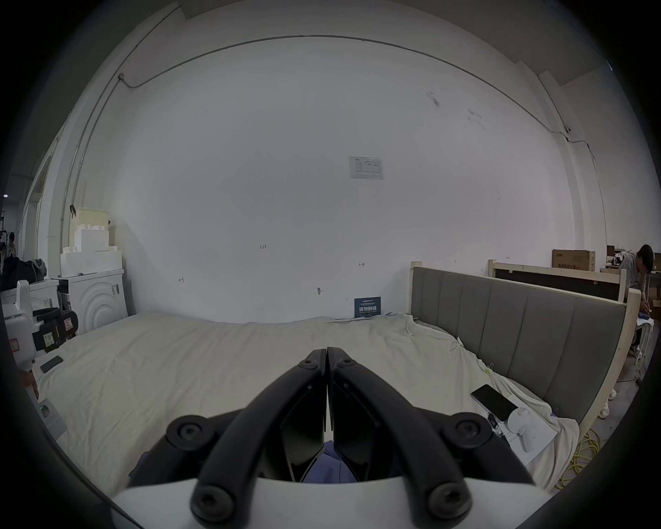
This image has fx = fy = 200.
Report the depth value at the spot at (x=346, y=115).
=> The depth is 115.0 centimetres.
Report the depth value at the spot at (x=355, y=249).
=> The depth is 122.0 centimetres.
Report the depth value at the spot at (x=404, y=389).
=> The depth is 48.1 centimetres.
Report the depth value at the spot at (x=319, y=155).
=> The depth is 115.9 centimetres.
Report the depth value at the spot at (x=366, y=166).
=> The depth is 119.2 centimetres.
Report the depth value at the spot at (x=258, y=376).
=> The depth is 56.5 centimetres.
